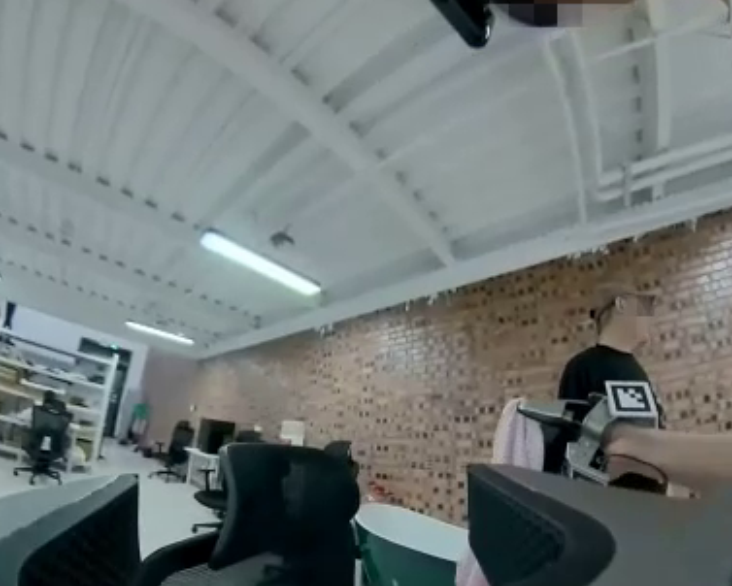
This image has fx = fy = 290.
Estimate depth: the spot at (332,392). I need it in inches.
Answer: Maybe 119.8 inches.
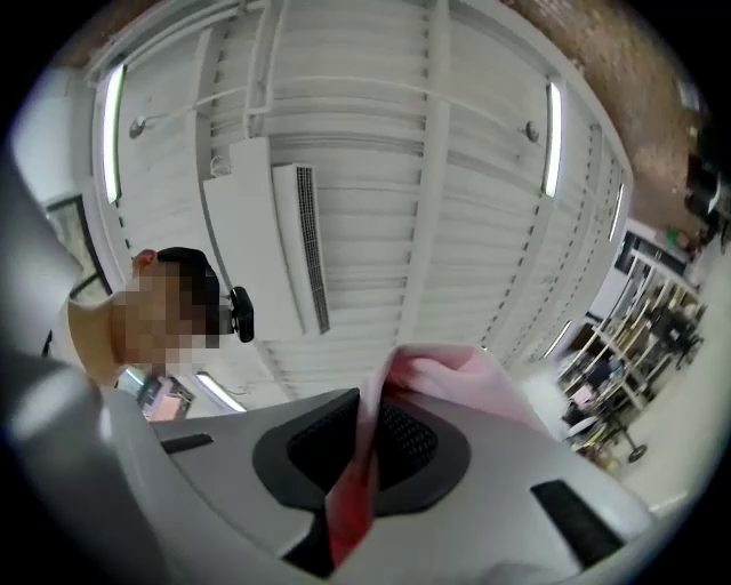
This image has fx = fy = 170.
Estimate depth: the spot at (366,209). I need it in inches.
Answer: Maybe 53.8 inches.
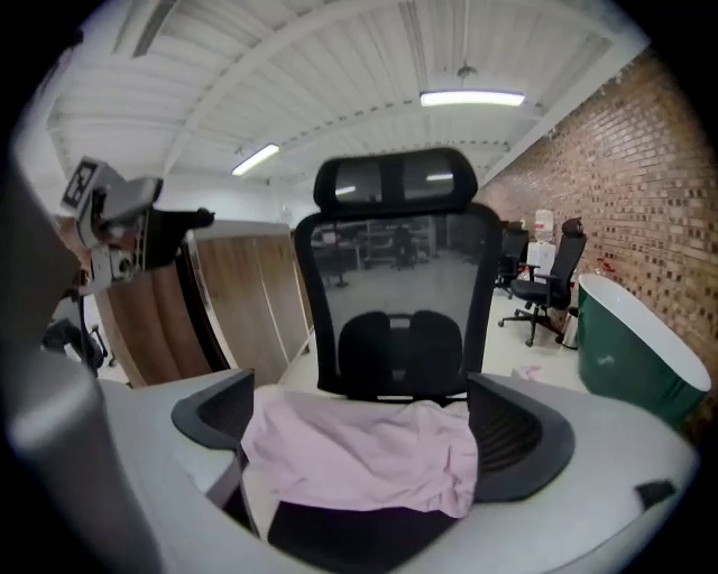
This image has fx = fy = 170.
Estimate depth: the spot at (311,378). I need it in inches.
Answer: Maybe 45.0 inches.
